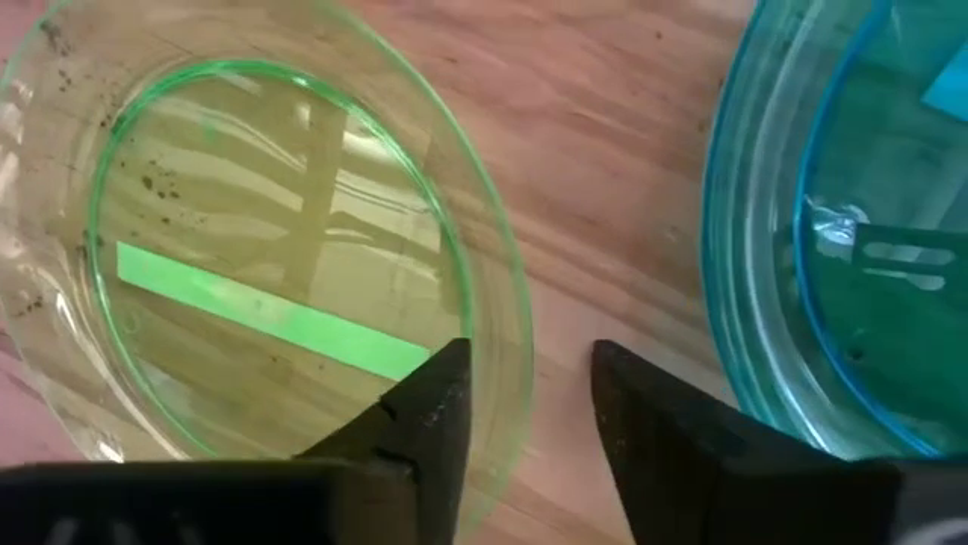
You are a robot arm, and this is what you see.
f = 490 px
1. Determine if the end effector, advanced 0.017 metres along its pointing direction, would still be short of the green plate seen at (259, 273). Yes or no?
yes
